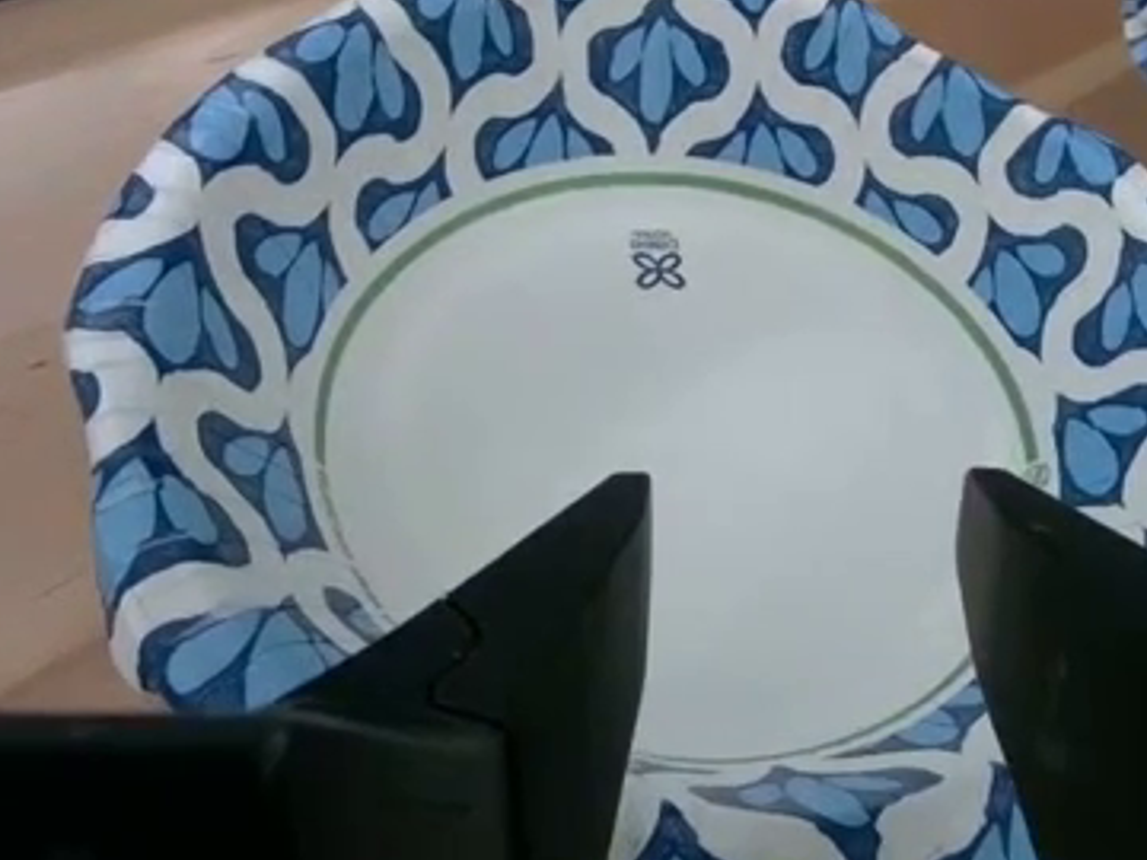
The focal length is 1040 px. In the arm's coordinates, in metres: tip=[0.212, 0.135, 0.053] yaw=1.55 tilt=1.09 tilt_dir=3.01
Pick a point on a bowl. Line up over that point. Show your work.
Bowl: pixel (597, 218)
Where the gripper would land: (700, 755)
Gap right in the image ≈ -0.024 m
Gap up in the image ≈ 0.113 m
Image right, in the arm's axes = (cos(yaw), sin(yaw)) = (cos(1.55), sin(1.55)) = (0.021, 1.000)
Image up, in the arm's axes = (-sin(yaw), cos(yaw)) = (-1.000, 0.021)
Move = gap right * image right + gap up * image up = -0.024 * (0.021, 1.000) + 0.113 * (-1.000, 0.021) = (-0.114, -0.022) m
Target = tip + move = (0.212, 0.135) + (-0.114, -0.022) = (0.098, 0.113) m
Length of the move = sqrt((-0.114)^2 + (-0.022)^2) = 0.116 m
Lined up to begin with (within 0.02 m)? 0.116 >= 0.02, so no
